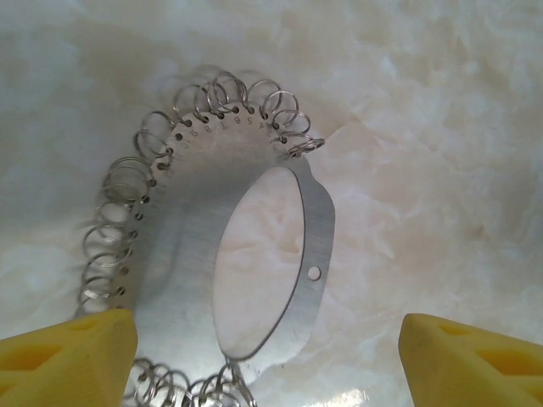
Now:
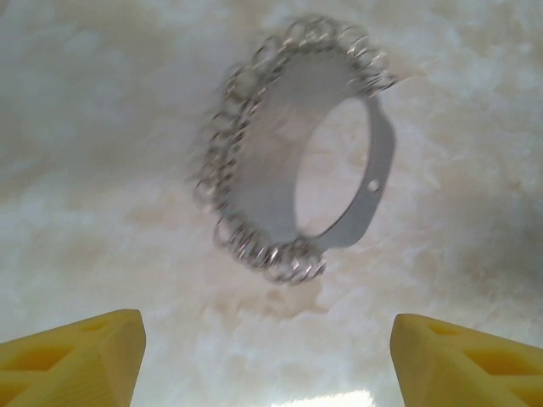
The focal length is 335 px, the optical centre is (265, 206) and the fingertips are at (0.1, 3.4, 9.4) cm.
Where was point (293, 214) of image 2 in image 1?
[214, 335]
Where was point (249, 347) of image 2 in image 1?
out of view
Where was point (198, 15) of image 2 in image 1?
[48, 95]
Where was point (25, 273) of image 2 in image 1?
out of view
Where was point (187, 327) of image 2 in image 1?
out of view
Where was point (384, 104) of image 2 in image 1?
[314, 167]
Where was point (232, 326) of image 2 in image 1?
out of view
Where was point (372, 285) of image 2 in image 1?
[325, 395]
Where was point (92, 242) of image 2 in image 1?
out of view
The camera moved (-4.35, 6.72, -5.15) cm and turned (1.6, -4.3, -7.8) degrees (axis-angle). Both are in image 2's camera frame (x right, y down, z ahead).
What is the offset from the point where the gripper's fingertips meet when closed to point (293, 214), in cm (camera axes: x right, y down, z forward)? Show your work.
Match in image 1: (214, 335)
Lens distortion: small
With the camera's turn undone = (214, 335) rotated by (-1.6, 4.3, 7.8) degrees = (221, 338)
Shift in y = 338 - 214 = 124 px
Pixels from centre = 338 - 206 = 132 px
Depth = (focal length · move down - pixels from centre · move ahead) / shift = (335 · 6.72 - 132 · (-5.15)) / 124 = (2251.2 - (-679.8)) / 124 = 2931 / 124 = 23.6 cm
Right of the camera = (x - centre x) · depth / focal length = (293 - 265) · 23.6 / 335 = 2.0 cm
Down from the camera = (y - centre y) · depth / focal length = (214 - 206) · 23.6 / 335 = 0.6 cm
Offset = (right, down, depth) - fingertips = (2.0, 0.6, 23.6) - (0.1, 3.4, 9.4) = (1.9, -2.8, 14.2) cm
If I closed now, would that point be between the fingertips? no
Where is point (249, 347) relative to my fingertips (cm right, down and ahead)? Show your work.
Match in image 1: out of view, so can't triangulate
Depth by eye ≈ 21.9 cm
Right of the camera = (x - centre x) · depth / focal length = (249 - 265) · 21.9 / 335 = -1.0 cm
Down from the camera = (y - centre y) · depth / focal length = (347 - 206) · 21.9 / 335 = 9.2 cm
Offset = (right, down, depth) - fingertips = (-1.0, 9.2, 21.9) - (0.1, 3.4, 9.4) = (-1.1, 5.8, 12.5) cm
If I closed now, would that point be between the fingertips? no
